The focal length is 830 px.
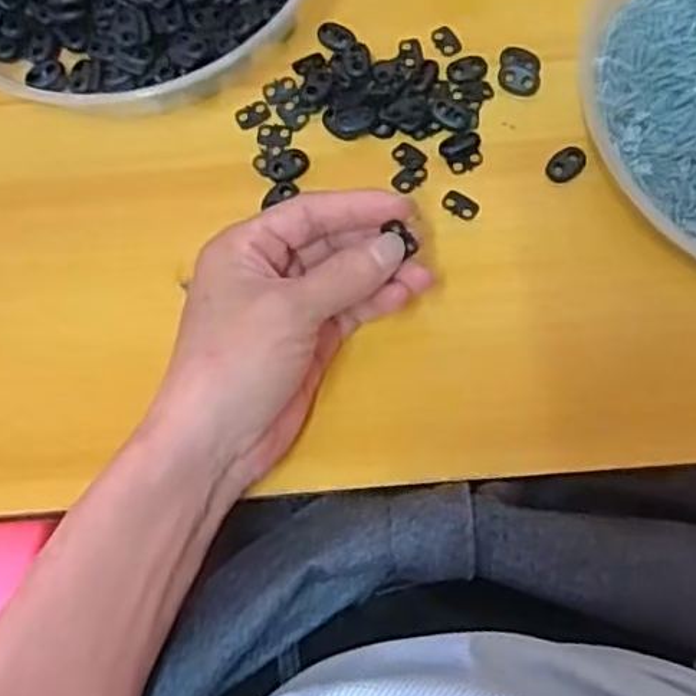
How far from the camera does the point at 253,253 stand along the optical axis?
0.356 metres

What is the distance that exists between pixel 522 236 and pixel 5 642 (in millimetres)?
284

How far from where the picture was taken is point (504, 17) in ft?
1.462

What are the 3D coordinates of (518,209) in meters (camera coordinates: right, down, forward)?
(0.086, -0.070, 0.415)

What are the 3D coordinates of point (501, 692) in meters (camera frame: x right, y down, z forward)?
(0.055, 0.122, 0.301)

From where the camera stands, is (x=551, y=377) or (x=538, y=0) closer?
(x=551, y=377)

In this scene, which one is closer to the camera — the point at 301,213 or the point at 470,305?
the point at 301,213

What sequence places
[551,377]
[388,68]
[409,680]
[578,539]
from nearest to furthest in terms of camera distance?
[409,680] → [578,539] → [551,377] → [388,68]

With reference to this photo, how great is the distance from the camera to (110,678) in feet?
1.090

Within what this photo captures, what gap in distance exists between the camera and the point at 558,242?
0.406m

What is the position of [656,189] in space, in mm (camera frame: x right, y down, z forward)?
(149, -77, 392)

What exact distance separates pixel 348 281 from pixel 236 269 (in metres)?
0.047

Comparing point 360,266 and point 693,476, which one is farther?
point 693,476

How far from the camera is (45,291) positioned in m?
0.423

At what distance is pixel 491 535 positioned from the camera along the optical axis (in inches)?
13.57

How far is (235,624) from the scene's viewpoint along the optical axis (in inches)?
14.07

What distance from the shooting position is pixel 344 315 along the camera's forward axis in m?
0.389

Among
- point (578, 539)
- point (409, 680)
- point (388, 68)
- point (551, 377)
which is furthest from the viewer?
point (388, 68)

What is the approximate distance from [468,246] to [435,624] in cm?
17.7

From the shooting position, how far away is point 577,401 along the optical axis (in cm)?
39.1

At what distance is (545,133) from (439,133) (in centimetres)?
5.5

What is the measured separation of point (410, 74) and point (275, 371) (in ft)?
0.640

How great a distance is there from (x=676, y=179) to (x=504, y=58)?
0.113 meters
